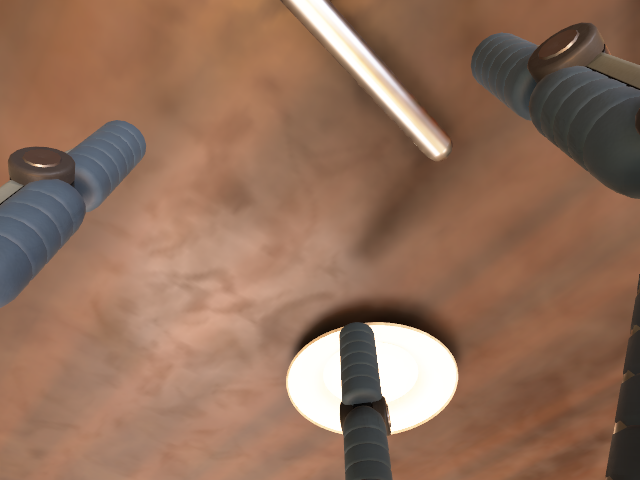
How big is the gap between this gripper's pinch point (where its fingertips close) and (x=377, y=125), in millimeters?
45

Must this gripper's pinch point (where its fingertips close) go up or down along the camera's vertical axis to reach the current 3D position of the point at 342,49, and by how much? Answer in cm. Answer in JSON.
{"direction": "up", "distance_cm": 5.2}

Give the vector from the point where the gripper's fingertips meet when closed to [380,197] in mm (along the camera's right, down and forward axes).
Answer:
(27, -4, 40)

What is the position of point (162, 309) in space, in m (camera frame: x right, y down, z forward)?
(-0.086, 0.038, 0.245)

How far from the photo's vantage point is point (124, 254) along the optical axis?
22.5 centimetres

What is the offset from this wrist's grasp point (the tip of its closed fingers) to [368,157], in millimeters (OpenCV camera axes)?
(20, -20, 29)

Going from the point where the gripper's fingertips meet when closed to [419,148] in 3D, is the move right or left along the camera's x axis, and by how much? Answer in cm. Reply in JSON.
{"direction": "right", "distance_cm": 4.0}

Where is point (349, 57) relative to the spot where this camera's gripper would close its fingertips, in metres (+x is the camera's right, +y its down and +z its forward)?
(0.009, -0.049, -0.006)

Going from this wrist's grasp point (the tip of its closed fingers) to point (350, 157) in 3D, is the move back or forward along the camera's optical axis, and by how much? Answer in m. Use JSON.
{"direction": "forward", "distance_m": 0.029}

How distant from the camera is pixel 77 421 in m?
0.302

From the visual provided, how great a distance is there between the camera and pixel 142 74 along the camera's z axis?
0.579 ft

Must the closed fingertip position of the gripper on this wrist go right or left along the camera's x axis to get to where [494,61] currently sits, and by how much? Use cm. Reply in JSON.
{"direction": "right", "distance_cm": 4.6}

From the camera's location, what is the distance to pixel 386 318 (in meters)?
0.248

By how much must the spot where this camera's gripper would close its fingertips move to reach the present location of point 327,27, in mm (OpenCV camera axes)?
(1, -58, -11)

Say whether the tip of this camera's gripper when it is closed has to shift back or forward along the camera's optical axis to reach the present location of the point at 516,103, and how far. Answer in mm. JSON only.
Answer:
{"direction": "back", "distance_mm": 57}

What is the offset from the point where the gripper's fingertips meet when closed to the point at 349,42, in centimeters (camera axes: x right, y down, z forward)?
(0.9, -5.4, -0.8)

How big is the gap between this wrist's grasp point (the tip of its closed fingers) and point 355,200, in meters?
0.044

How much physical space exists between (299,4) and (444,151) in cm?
7.8

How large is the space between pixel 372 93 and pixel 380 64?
1.1cm
